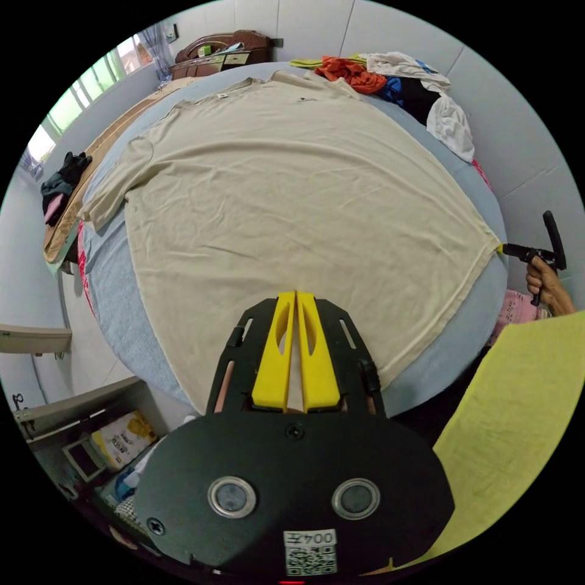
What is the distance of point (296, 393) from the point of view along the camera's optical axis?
18.7 cm

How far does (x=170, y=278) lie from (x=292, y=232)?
17.5 cm

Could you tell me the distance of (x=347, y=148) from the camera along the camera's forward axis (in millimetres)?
241

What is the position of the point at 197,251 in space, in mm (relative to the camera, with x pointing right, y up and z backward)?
(-131, 63, -203)

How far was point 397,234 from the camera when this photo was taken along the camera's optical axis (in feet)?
0.737

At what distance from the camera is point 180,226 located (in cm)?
20.5

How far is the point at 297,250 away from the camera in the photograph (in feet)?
0.693

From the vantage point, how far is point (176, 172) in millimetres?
215

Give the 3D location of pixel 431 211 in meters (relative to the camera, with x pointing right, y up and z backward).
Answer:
(0.258, 0.166, -0.238)

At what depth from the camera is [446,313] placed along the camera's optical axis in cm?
21.6

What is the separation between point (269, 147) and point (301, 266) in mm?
232

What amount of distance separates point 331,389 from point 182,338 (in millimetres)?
201

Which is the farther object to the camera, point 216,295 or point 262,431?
point 216,295

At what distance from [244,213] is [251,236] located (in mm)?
39

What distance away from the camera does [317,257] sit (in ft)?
0.695

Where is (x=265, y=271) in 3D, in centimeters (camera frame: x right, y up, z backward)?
(-3.6, 3.3, -20.5)

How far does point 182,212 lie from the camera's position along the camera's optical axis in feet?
0.682

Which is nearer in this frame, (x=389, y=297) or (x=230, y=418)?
(x=230, y=418)

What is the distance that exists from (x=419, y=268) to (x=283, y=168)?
0.861ft

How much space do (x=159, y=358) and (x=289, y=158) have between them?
36.4 centimetres

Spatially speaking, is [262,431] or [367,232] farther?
[367,232]
